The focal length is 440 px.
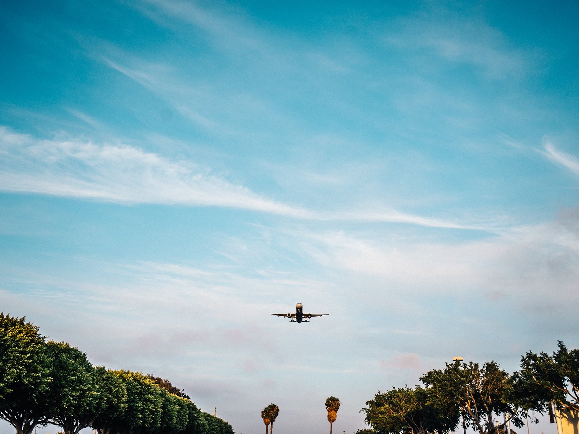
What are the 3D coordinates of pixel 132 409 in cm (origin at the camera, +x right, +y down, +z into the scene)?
(-2078, 2549, 5814)

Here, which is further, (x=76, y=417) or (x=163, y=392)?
(x=163, y=392)

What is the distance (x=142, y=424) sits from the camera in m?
62.5

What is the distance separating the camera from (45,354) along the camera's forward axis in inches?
1668

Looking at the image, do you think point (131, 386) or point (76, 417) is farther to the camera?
point (131, 386)

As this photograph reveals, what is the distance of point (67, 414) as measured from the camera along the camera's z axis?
4534 centimetres

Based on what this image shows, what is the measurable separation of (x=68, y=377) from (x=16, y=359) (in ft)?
27.6

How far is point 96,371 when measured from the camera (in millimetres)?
52028

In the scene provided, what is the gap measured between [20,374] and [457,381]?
51162mm

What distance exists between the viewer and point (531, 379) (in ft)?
153

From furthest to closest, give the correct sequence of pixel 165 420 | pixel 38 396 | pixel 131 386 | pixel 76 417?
1. pixel 165 420
2. pixel 131 386
3. pixel 76 417
4. pixel 38 396

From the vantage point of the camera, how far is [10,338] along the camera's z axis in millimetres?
36843

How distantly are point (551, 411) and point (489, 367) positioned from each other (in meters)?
13.4

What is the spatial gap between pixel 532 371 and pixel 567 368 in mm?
4631

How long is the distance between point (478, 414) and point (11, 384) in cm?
5870

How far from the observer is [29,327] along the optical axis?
4541 cm

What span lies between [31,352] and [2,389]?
4.02 metres

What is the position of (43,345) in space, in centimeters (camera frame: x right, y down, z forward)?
(-2398, 1252, 4282)

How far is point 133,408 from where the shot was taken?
5817 cm

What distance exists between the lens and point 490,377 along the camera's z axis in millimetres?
59255

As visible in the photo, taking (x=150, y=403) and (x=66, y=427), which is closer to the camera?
(x=66, y=427)

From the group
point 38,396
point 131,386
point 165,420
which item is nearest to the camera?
point 38,396

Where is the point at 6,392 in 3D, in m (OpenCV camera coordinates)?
(-22.71, 14.10, 35.31)
